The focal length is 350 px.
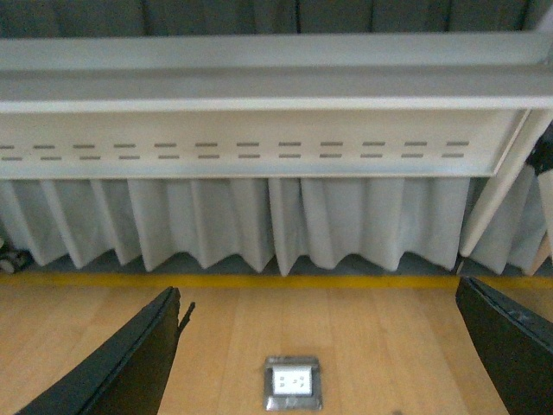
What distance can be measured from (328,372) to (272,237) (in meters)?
0.365

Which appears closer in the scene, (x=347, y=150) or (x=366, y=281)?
(x=347, y=150)

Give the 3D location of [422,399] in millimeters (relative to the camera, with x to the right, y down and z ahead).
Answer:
(287, 370, 672)

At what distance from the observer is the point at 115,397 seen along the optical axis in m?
0.067

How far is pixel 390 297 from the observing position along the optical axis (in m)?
0.892

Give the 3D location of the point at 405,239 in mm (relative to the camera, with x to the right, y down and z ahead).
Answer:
(364, 80, 974)

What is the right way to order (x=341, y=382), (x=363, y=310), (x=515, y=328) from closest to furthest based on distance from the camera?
(x=515, y=328) < (x=341, y=382) < (x=363, y=310)

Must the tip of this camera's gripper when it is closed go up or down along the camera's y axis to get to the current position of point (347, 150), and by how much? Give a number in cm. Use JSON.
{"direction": "up", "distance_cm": 15.9}

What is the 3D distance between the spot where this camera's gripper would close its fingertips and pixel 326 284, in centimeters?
85.4

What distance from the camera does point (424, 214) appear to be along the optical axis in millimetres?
946

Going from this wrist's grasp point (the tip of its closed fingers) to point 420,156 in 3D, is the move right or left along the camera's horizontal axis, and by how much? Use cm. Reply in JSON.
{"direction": "right", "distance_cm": 31.3}

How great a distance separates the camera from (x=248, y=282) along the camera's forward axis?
939mm

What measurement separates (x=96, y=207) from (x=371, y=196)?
2.476 feet

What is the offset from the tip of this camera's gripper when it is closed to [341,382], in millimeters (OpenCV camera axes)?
(125, 330, 605)

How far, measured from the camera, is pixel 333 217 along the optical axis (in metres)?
0.963

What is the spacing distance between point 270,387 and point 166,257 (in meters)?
0.485

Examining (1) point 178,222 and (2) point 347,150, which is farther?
(1) point 178,222

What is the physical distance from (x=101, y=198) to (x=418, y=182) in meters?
0.826

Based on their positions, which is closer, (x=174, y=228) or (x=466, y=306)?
(x=466, y=306)

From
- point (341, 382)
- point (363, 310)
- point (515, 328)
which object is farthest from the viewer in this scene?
point (363, 310)

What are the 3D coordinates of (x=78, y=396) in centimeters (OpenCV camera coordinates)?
(-3.6, 3.3, 6.2)

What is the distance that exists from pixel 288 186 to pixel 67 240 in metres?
0.607

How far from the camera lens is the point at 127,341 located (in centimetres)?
7.5

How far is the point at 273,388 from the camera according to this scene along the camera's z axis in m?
0.657

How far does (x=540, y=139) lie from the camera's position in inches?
27.72

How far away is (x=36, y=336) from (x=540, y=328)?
3.314 ft

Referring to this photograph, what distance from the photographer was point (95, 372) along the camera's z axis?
0.067 metres
